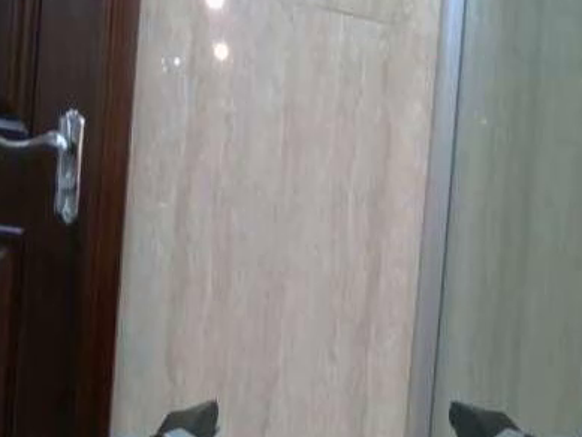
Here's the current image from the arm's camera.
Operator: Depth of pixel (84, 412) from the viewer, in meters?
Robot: 0.788
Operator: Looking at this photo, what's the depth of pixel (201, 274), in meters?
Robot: 0.846
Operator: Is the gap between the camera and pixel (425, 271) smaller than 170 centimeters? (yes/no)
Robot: yes
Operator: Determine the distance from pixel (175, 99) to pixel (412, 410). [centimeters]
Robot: 60.2
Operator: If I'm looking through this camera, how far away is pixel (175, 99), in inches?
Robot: 33.1
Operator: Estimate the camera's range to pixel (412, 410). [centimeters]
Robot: 88.9
